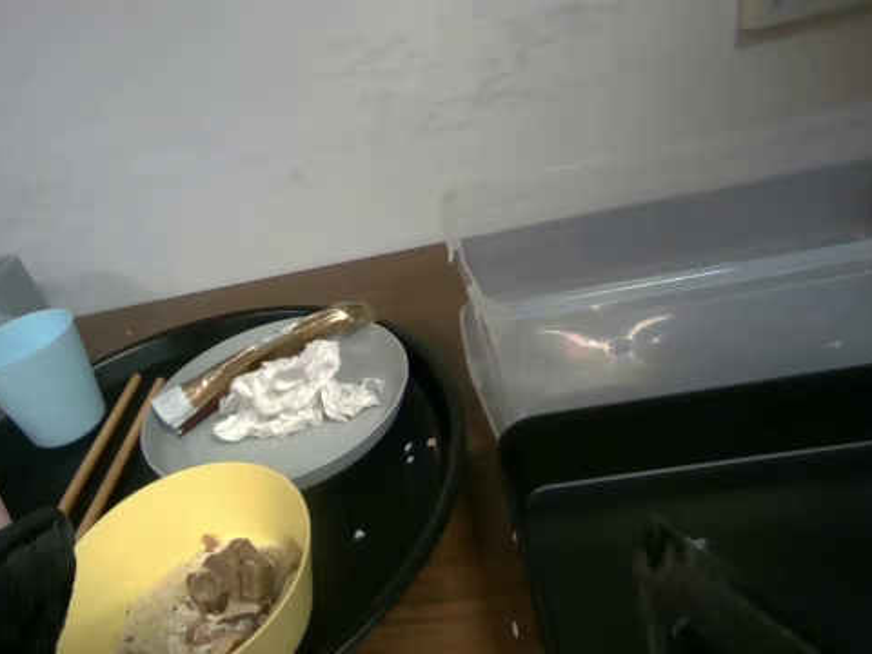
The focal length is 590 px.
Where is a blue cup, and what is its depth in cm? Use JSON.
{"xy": [26, 362], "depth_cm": 40.3}
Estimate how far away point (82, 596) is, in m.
0.27
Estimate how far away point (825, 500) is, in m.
0.27
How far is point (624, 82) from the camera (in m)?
0.53
